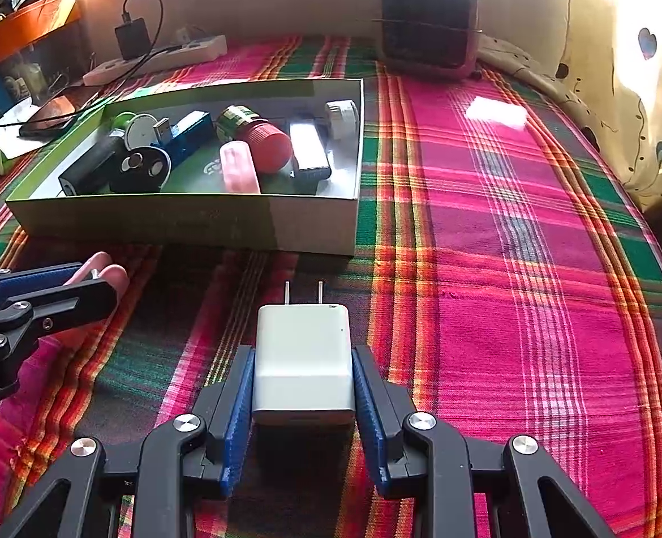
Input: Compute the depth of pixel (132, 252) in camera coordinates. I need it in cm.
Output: Its depth is about 17.7 cm.
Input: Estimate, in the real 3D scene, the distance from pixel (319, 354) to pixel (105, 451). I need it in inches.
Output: 2.8 in
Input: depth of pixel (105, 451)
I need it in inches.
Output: About 2.5 in.
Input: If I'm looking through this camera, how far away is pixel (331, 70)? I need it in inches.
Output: Close to 14.1 in.
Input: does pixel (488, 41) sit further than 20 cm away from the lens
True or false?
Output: true
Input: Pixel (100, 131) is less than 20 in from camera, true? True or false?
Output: true
